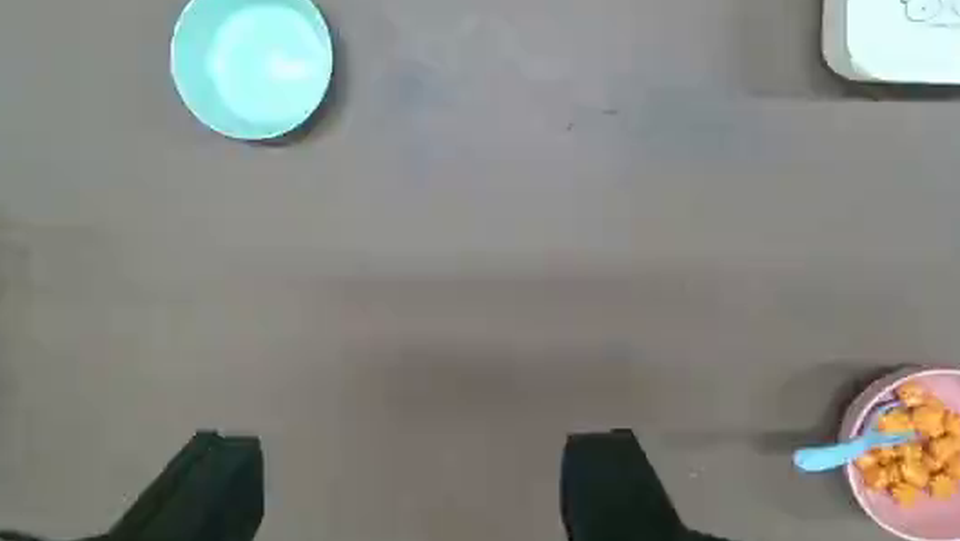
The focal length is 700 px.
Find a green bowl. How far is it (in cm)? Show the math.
Location: (253, 40)
Opposite edges: (171, 57), (331, 57)
Size in the image = 331 − 171 = 160 px
Real size ≈ 11.6 cm
Distance from the camera = focal length × real size ÷ size in the image = 700 × 11.6 ÷ 160 = 50.8 cm
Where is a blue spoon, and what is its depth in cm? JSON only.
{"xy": [826, 458], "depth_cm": 49.7}
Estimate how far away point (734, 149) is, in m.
0.549
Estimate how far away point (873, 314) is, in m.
0.560
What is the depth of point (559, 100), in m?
0.548
